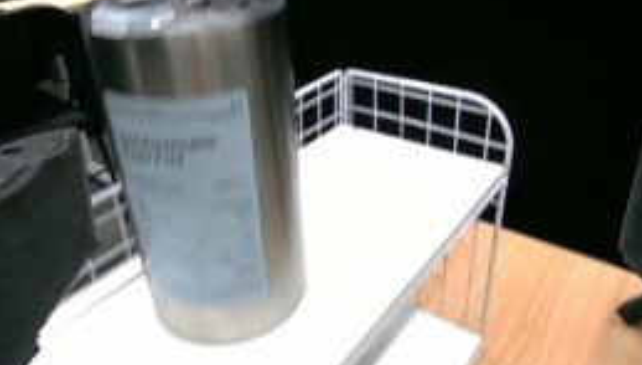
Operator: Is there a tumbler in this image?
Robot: Yes.
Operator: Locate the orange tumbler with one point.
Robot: I can't tell, because I don't see any orange tumbler.
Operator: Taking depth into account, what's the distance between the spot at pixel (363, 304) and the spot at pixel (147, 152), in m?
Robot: Somewhere around 0.142 m.
